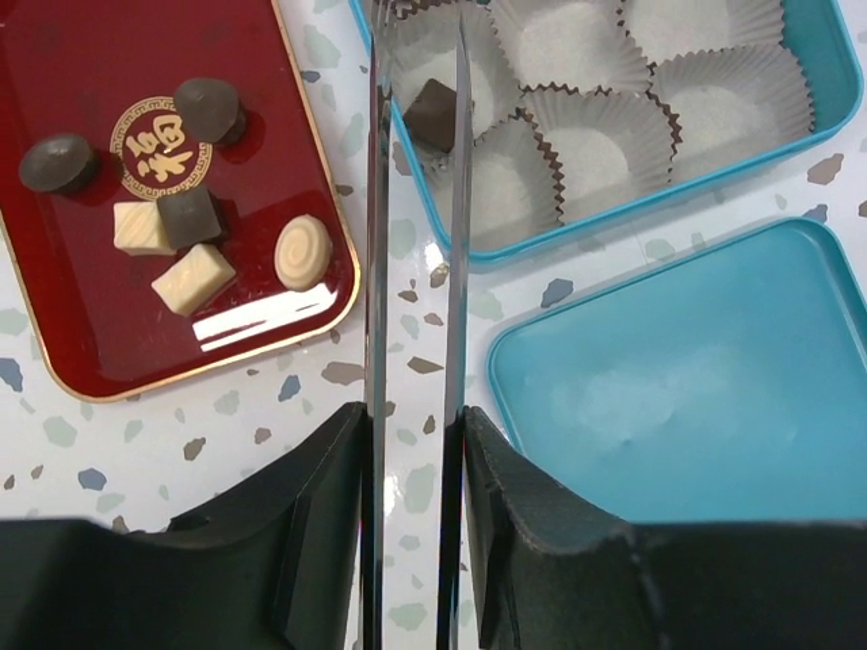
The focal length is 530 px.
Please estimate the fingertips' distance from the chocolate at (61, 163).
0.238 meters.
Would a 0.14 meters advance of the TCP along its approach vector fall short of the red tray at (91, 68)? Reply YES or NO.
YES.
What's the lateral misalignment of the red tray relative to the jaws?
Left by 0.178 meters.
